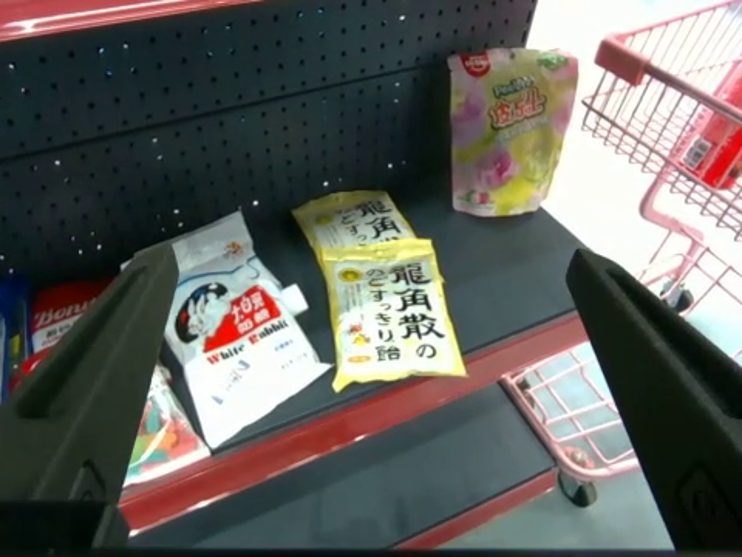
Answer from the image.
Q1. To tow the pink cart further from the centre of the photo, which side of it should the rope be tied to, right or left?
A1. right

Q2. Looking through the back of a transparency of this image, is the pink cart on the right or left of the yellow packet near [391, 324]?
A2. left

